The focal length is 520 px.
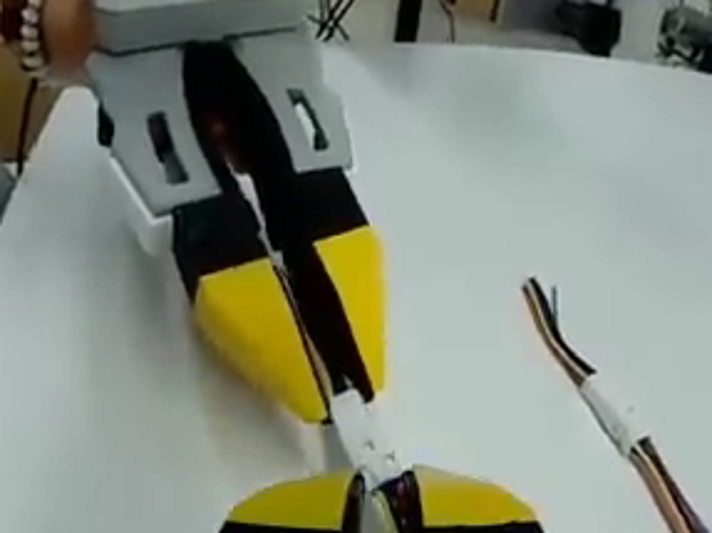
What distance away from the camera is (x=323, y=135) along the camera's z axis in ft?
0.550

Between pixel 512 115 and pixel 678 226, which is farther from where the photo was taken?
pixel 512 115

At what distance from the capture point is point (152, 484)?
0.479 ft

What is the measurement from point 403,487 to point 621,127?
447mm

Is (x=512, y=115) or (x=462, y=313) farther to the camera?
(x=512, y=115)

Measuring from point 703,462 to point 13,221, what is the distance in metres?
0.353

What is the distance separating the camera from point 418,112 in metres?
0.412

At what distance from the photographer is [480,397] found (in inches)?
7.31

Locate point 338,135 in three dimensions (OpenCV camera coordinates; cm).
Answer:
(-0.6, -4.3, 17.0)

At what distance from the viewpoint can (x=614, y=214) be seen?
0.306 metres

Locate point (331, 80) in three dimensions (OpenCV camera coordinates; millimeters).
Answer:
(-24, -172, 465)

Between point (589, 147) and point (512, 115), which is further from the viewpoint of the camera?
point (512, 115)

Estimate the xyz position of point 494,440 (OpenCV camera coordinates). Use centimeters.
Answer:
(4.8, 6.1, 17.1)

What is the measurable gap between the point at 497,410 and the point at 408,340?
46 millimetres

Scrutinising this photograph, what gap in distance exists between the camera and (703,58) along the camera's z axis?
3.535m

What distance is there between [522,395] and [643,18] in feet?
9.541

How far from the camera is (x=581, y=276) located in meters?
0.250

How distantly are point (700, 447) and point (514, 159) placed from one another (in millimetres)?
243

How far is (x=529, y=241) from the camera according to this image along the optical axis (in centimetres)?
27.3

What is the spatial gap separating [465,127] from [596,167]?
0.107 m

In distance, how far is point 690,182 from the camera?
1.202 ft

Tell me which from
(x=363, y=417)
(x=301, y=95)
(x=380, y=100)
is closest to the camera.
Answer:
(x=363, y=417)

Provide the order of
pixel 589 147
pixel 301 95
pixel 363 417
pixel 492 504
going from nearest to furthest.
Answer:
1. pixel 492 504
2. pixel 363 417
3. pixel 301 95
4. pixel 589 147
